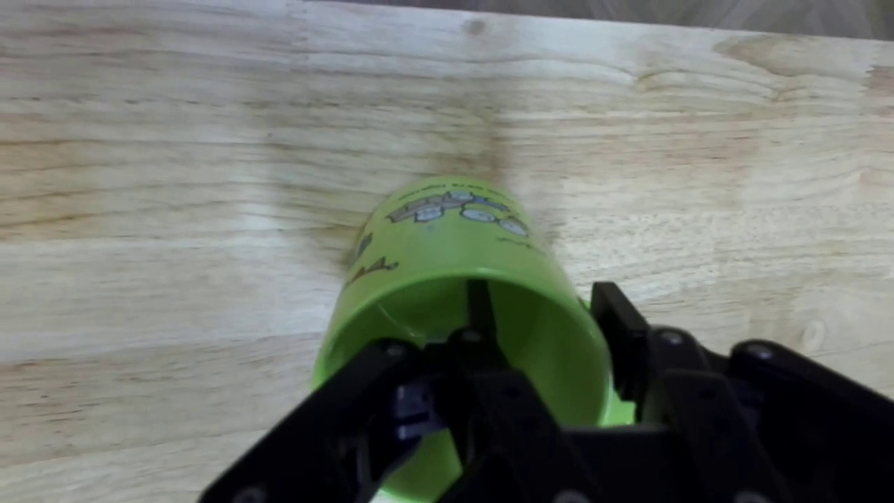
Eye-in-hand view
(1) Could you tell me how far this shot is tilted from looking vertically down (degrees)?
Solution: 27
